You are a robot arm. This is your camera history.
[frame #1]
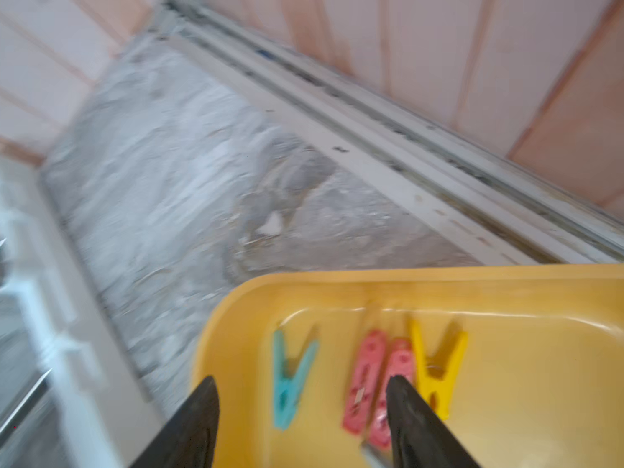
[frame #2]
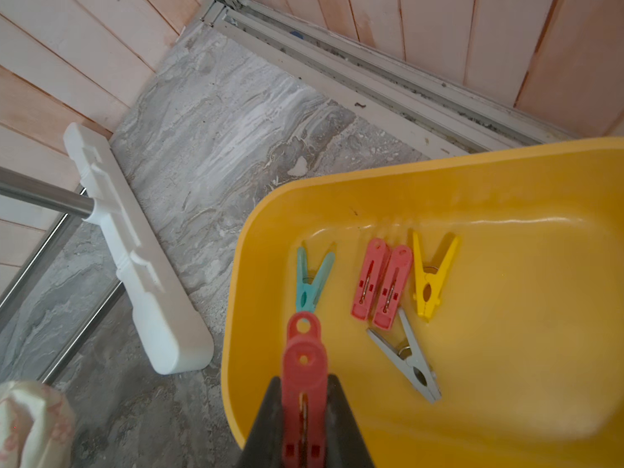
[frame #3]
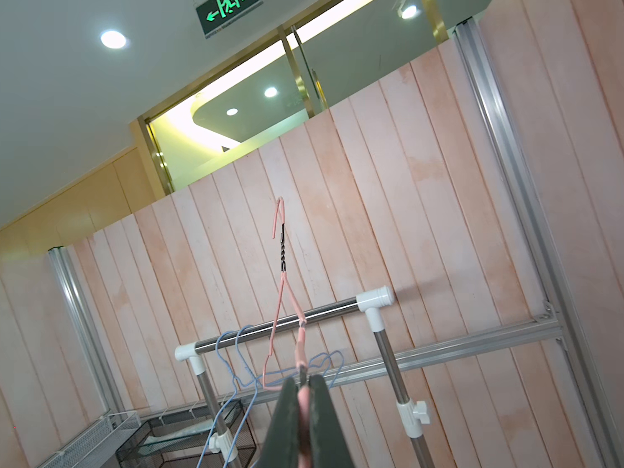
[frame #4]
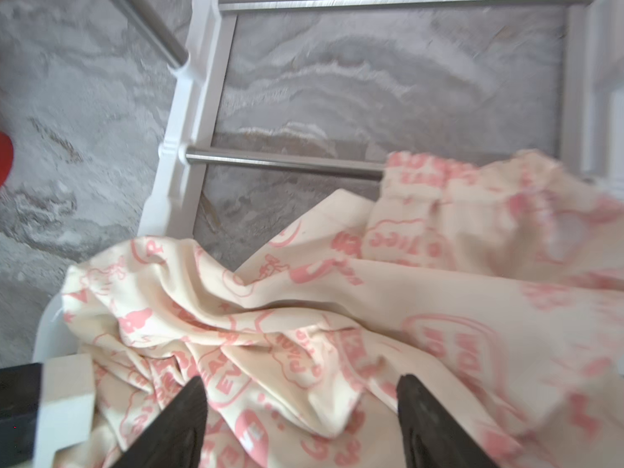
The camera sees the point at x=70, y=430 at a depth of 5 in.
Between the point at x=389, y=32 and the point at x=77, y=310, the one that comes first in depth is the point at x=77, y=310.
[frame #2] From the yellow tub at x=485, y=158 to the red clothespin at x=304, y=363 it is 6 in.
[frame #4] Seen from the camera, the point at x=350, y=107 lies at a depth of 11 in.
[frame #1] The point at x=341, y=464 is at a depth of 7 in.
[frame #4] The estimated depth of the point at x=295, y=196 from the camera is 11 in.
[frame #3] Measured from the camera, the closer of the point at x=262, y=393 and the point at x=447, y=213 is the point at x=447, y=213.
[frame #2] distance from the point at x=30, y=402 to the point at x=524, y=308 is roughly 12 in
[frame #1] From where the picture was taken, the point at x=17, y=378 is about 11 in away.
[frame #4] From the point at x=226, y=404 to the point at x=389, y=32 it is 13 in.
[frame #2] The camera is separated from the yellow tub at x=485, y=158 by 6 in.
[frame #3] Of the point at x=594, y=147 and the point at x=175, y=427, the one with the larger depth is the point at x=175, y=427.
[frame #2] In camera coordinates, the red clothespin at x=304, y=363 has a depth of 3 in.
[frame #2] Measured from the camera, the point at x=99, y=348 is 13 in away.
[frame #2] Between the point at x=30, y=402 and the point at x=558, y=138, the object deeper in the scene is the point at x=558, y=138.
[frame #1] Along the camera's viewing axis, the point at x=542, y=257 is 7 in out.
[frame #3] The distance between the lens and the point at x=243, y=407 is 30 in.
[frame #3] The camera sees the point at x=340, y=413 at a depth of 29 in.
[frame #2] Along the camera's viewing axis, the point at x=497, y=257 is 8 in out.
